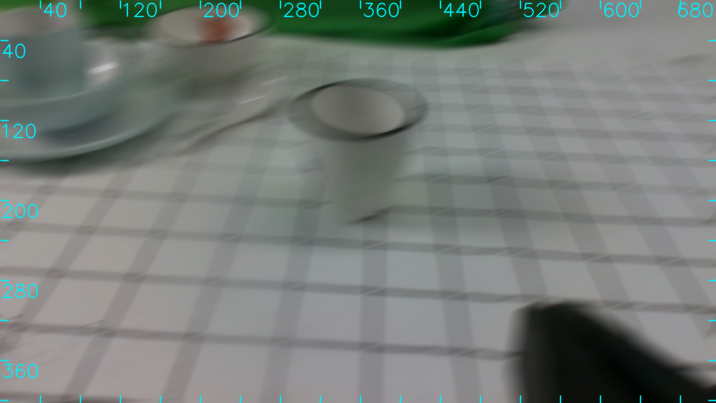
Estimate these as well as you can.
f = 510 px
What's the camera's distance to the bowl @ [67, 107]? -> 374 millimeters.
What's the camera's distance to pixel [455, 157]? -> 413 millimeters.
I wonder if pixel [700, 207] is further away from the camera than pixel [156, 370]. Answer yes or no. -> Yes.
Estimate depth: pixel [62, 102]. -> 369 millimeters.
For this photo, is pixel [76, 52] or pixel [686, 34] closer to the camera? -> Pixel [76, 52].
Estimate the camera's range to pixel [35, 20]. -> 395 millimeters.
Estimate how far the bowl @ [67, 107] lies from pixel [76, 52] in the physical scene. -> 44 millimeters.
